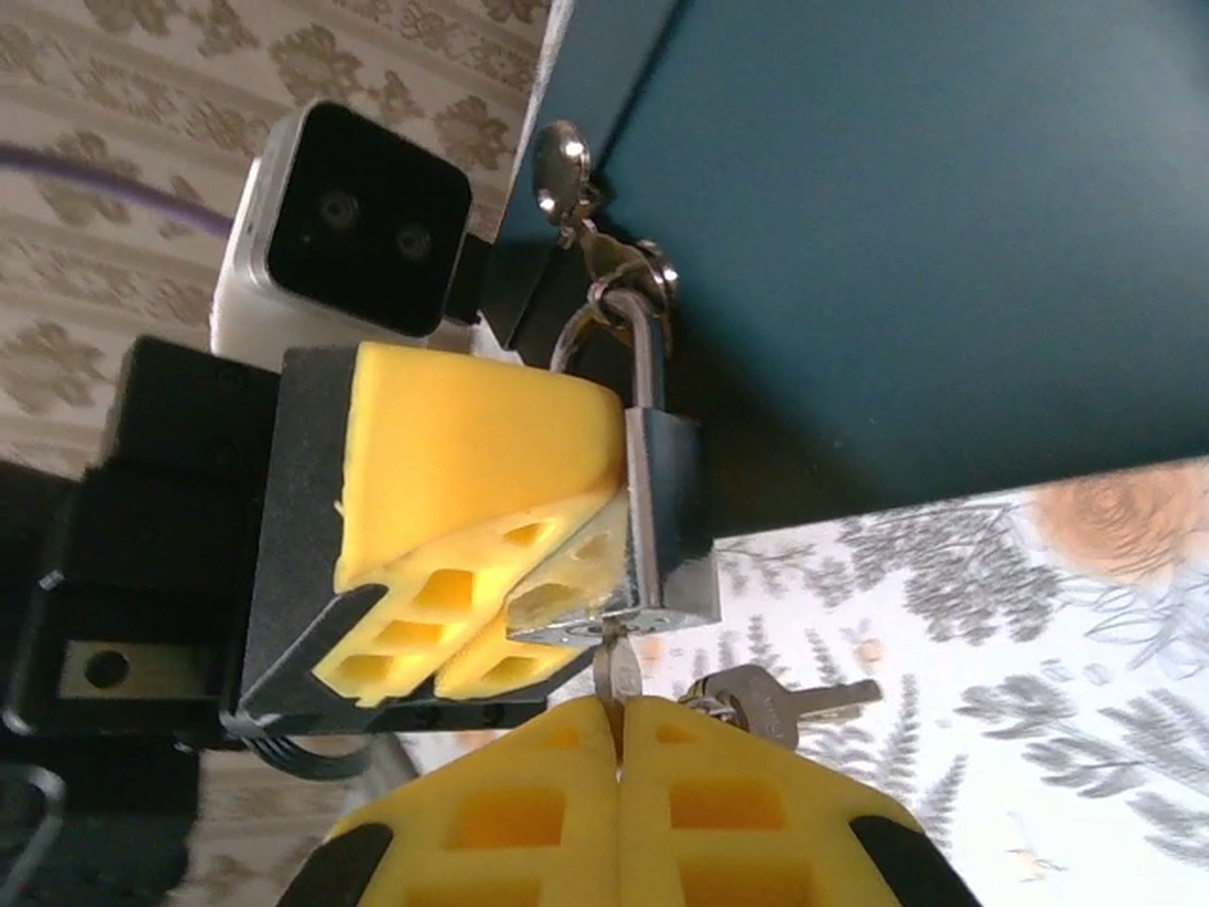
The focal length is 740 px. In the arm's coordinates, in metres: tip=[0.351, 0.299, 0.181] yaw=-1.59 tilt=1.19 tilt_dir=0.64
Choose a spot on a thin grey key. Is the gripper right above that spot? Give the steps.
Thin grey key: at (609, 666)
Where the gripper would land: (1184, 733)
Gap right in the image ≈ 0.004 m
Gap up in the image ≈ 0.008 m
Image right, in the arm's axes = (cos(yaw), sin(yaw)) = (cos(-1.59), sin(-1.59)) = (-0.019, -1.000)
Image up, in the arm's axes = (-sin(yaw), cos(yaw)) = (1.000, -0.019)
Move = gap right * image right + gap up * image up = 0.004 * (-0.019, -1.000) + 0.008 * (1.000, -0.019) = (0.008, -0.004) m
Goal = tip + move = (0.351, 0.299) + (0.008, -0.004) = (0.359, 0.295) m
Distance to move = sqrt(0.008^2 + (-0.004)^2) = 0.009 m
Lined up (within 0.02 m)? 0.009 < 0.02, so yes
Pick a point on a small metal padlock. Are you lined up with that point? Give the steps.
Small metal padlock: at (665, 511)
Where the gripper would land: (1184, 733)
Gap right in the image ≈ 0.015 m, after correcting for the viewing angle (in raw pixels, the point is left of the landing spot)
Gap up in the image ≈ 0.025 m
Image right, in the arm's axes = (cos(yaw), sin(yaw)) = (cos(-1.59), sin(-1.59)) = (-0.019, -1.000)
Image up, in the arm's axes = (-sin(yaw), cos(yaw)) = (1.000, -0.019)
Move = gap right * image right + gap up * image up = 0.015 * (-0.019, -1.000) + 0.025 * (1.000, -0.019) = (0.025, -0.015) m
Goal = tip + move = (0.351, 0.299) + (0.025, -0.015) = (0.376, 0.284) m
Distance to move = sqrt(0.025^2 + (-0.015)^2) = 0.029 m
Lined up (within 0.02 m)? 0.029 >= 0.02, so no
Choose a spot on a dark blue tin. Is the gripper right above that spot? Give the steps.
Dark blue tin: at (907, 246)
Where the gripper would land: (1184, 733)
Gap right in the image ≈ 0.052 m, after correcting for the viewing angle (in raw pixels, the point is left of the landing spot)
Gap up in the image ≈ 0.041 m
Image right, in the arm's axes = (cos(yaw), sin(yaw)) = (cos(-1.59), sin(-1.59)) = (-0.019, -1.000)
Image up, in the arm's axes = (-sin(yaw), cos(yaw)) = (1.000, -0.019)
Move = gap right * image right + gap up * image up = 0.052 * (-0.019, -1.000) + 0.041 * (1.000, -0.019) = (0.040, -0.053) m
Goal = tip + move = (0.351, 0.299) + (0.040, -0.053) = (0.391, 0.246) m
Distance to move = sqrt(0.040^2 + (-0.053)^2) = 0.066 m
Lined up (within 0.02 m)? 0.066 >= 0.02, so no
